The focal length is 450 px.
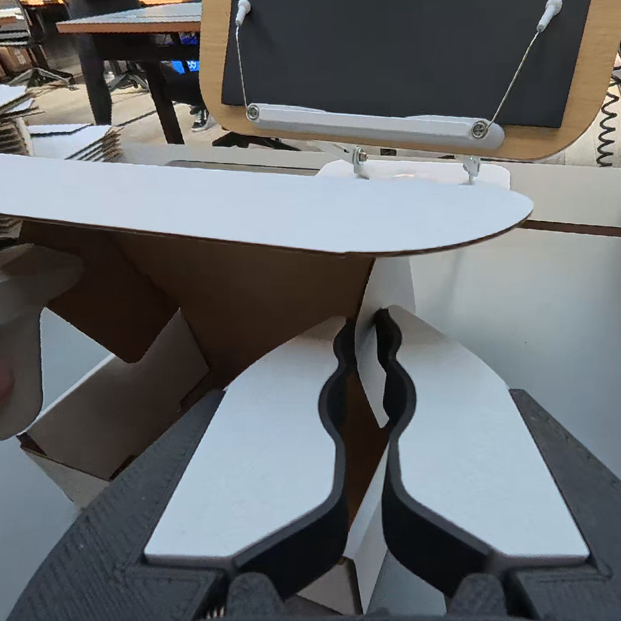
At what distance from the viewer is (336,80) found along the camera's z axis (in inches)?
14.64

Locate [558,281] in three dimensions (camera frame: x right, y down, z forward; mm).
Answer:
(199, -23, 331)

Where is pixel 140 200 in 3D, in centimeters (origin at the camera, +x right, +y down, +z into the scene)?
(-4.2, -2.8, 12.4)

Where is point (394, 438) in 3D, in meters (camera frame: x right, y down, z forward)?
(0.017, 0.024, 0.081)

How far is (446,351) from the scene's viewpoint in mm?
103

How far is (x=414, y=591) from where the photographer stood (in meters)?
0.172

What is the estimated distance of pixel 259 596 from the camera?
57mm

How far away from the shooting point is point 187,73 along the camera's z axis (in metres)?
2.420

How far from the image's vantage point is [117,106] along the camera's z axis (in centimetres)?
431.1

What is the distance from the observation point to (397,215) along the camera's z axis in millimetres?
106

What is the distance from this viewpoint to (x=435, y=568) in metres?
0.066

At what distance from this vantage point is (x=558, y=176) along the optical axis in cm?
48.9
